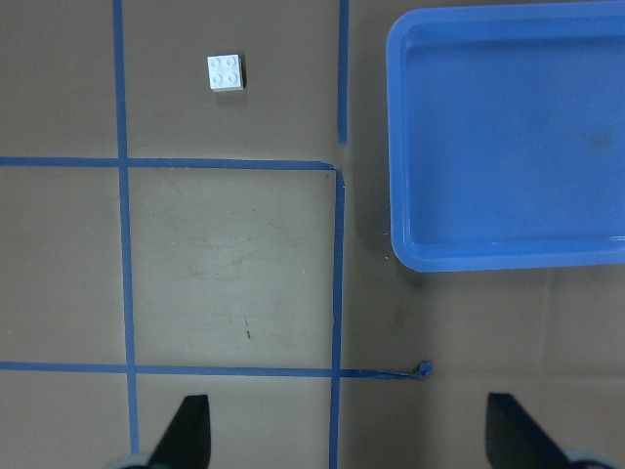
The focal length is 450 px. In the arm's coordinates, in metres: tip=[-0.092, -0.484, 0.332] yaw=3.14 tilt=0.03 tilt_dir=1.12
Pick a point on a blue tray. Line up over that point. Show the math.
Blue tray: pixel (506, 95)
Spot straight below the gripper: (330, 247)
Error right in the picture ≈ 0.185 m
Error up in the picture ≈ 0.159 m
Picture right, in the arm's axes = (cos(yaw), sin(yaw)) = (cos(3.14), sin(3.14)) = (-1.000, 0.002)
Picture up, in the arm's axes = (-sin(yaw), cos(yaw)) = (-0.002, -1.000)
Move = error right × picture right + error up × picture up = 0.185 × (-1.000, 0.002) + 0.159 × (-0.002, -1.000) = (-0.185, -0.159) m
New position = tip + move = (-0.092, -0.484) + (-0.185, -0.159) = (-0.277, -0.643) m
Distance to move = √((-0.185)² + (-0.159)²) = 0.244 m
Lined up before moving (within 0.02 m)? 0.244 ≥ 0.02, so no
